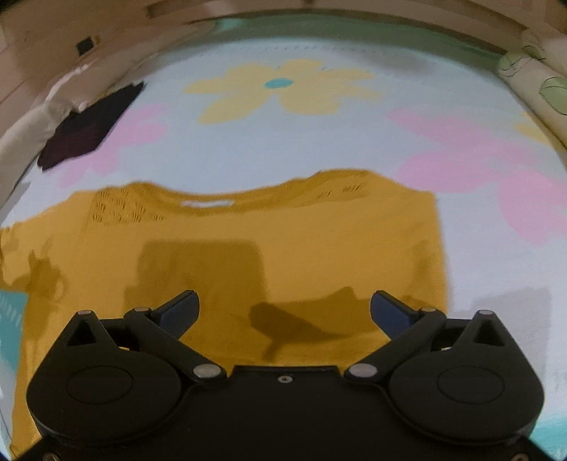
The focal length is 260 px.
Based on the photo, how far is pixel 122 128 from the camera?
0.375 metres

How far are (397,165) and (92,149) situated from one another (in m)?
0.474

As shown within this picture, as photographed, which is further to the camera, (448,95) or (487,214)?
(448,95)

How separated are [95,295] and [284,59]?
0.538 meters

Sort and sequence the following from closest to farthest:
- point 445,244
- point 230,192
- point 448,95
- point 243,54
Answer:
point 445,244, point 230,192, point 448,95, point 243,54

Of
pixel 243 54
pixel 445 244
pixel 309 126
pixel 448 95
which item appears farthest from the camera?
pixel 243 54

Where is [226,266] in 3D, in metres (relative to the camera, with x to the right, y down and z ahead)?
(-0.049, 0.023, 0.208)

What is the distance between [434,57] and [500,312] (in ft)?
2.127

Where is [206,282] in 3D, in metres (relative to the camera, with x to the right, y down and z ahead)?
(-0.064, 0.035, 0.201)

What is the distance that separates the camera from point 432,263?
18.8 centimetres

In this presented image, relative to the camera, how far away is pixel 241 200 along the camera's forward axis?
0.247m

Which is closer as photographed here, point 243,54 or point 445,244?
point 445,244

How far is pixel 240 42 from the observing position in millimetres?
581

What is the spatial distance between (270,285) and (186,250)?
0.083 meters

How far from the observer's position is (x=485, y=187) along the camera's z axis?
230mm

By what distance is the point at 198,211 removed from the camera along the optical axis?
24.4cm

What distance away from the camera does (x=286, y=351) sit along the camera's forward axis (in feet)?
0.548

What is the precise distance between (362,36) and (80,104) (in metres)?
0.776

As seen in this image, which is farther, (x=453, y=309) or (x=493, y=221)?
(x=493, y=221)

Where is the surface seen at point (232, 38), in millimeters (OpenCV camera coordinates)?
(-164, -599, 618)

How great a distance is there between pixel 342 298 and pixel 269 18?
0.969 metres

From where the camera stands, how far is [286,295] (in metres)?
0.190

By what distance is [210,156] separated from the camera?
0.296 meters
